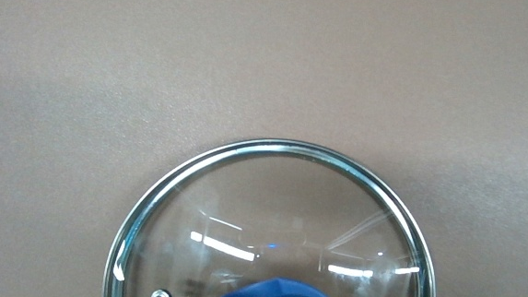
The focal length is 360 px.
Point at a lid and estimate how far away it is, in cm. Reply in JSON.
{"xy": [252, 212], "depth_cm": 18.2}
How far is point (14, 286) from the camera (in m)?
0.192
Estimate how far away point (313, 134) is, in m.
0.187
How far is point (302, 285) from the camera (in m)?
0.143
